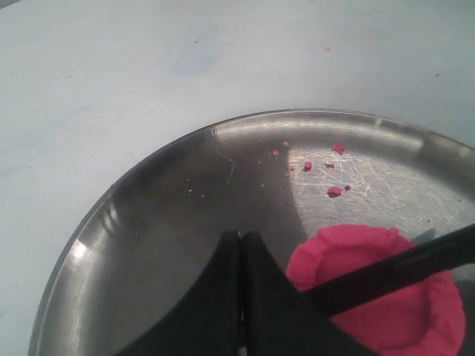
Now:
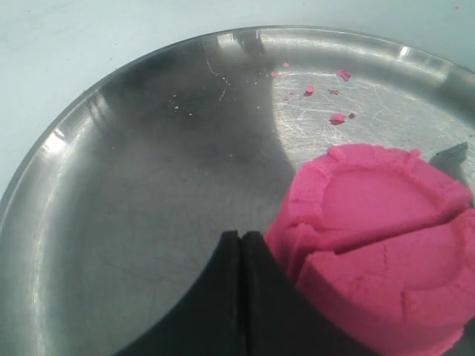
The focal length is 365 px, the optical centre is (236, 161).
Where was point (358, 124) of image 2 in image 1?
[353, 196]
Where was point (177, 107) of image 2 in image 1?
[190, 190]
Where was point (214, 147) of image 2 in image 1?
[224, 225]
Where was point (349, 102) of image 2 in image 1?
[344, 175]
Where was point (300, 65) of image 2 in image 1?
[299, 143]
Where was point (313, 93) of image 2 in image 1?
[311, 168]
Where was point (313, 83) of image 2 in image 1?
[311, 159]
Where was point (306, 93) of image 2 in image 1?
[305, 168]
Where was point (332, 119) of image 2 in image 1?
[329, 192]
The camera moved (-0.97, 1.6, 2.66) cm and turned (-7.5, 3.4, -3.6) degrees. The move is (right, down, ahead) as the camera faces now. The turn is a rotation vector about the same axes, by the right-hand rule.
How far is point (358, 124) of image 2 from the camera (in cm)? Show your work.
In image 1: (353, 196)
Lens distortion: small
Corrected for the turn = (353, 196) rotated by (7.5, -3.4, 3.6) degrees = (328, 154)
Disparity in x = 328 − 358 = -30 px
Pixels from centre = 328 − 236 = 92 px
Depth = (focal length × move right − pixels from centre × move ahead) ÷ disparity = (365 × (-0.97) − 92 × 2.66) ÷ (-30) = (-354.05 − 244.72) ÷ (-30) = -598.77 ÷ (-30) = 20.0 cm
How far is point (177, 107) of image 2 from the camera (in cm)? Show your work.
In image 1: (190, 190)
Lens distortion: small
Corrected for the turn = (190, 190) rotated by (7.5, -3.4, 3.6) degrees = (168, 139)
Disparity in y = 139 − 107 = 32 px
Pixels from centre = 139 − 161 = -22 px
Depth = (focal length × move down − pixels from centre × move ahead) ÷ disparity = (365 × 1.6 − (-22) × 2.66) ÷ 32 = (584 − (-58.52)) ÷ 32 = 642.52 ÷ 32 = 20.1 cm
